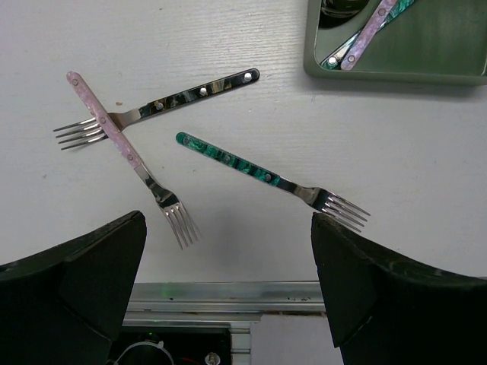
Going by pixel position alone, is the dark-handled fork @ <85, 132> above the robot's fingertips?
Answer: Yes.
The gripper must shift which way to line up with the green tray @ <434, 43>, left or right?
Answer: Easy: right.
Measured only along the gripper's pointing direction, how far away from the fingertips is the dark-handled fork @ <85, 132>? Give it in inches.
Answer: Around 6.4 in forward.
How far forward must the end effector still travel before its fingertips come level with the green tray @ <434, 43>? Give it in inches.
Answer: 8.1 in along the approach axis.
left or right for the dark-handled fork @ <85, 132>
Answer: Hmm, left.
